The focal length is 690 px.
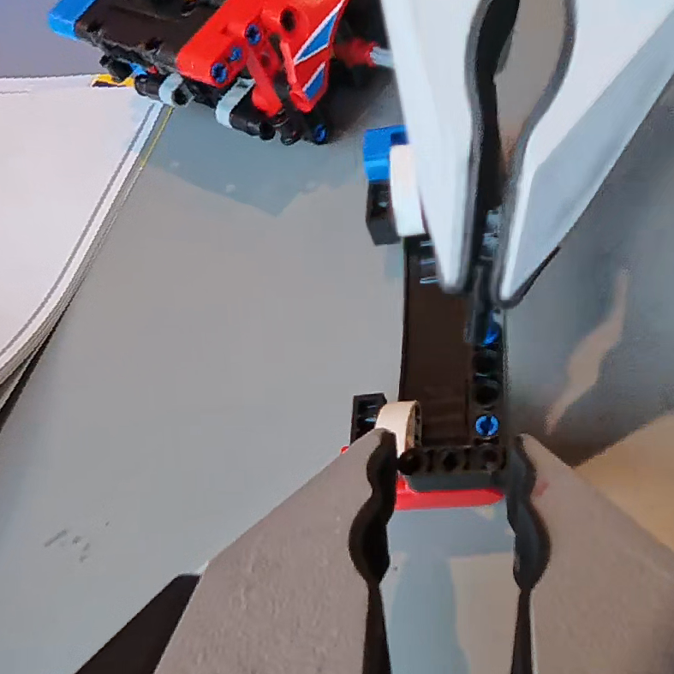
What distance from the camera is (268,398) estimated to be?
0.710 feet

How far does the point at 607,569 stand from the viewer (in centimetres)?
8.6

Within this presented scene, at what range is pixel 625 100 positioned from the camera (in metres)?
0.12

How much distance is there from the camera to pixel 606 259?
19.5cm

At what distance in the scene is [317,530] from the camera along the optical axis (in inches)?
3.97
